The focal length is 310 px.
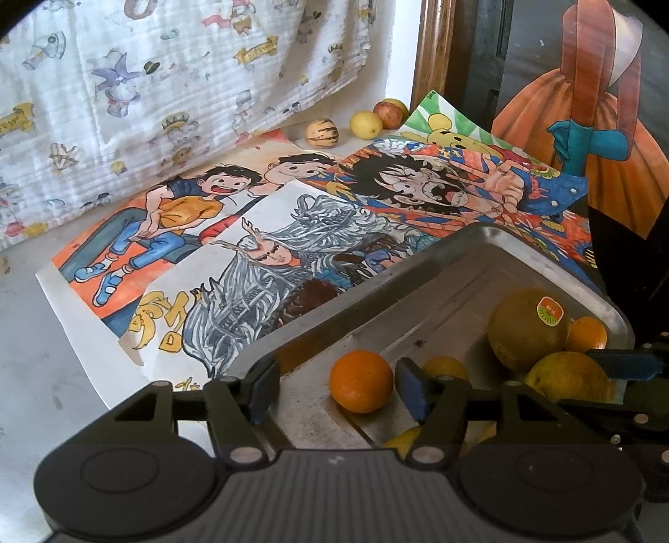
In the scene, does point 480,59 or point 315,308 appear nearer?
point 315,308

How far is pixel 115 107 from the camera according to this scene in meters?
0.205

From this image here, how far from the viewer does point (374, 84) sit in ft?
1.942

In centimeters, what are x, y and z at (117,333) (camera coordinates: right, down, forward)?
(-15.9, 3.2, 18.2)

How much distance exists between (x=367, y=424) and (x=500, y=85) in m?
0.915

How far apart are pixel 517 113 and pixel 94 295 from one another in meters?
0.983

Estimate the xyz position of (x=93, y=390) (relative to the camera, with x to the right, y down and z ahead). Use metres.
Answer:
(-0.166, 0.069, 0.154)

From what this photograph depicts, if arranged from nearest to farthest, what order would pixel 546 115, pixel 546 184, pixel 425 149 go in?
1. pixel 546 184
2. pixel 425 149
3. pixel 546 115

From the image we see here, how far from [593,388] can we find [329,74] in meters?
0.534

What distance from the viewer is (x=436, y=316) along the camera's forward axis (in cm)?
21.5

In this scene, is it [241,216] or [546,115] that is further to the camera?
[546,115]

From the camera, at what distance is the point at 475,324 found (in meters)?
0.211

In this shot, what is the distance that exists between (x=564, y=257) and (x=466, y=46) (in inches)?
27.64

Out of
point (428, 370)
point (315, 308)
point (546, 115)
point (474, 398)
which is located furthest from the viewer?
point (546, 115)

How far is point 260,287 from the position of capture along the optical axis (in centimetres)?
22.2

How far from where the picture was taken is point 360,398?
5.79 inches

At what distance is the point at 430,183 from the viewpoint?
0.395 meters

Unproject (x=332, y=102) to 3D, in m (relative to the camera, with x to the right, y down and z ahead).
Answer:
(-0.009, -0.361, 0.516)

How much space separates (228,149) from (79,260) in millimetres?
240

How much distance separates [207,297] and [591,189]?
97.8 cm

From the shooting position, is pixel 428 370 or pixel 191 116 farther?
pixel 191 116

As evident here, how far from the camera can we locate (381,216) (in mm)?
310

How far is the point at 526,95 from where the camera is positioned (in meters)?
0.605
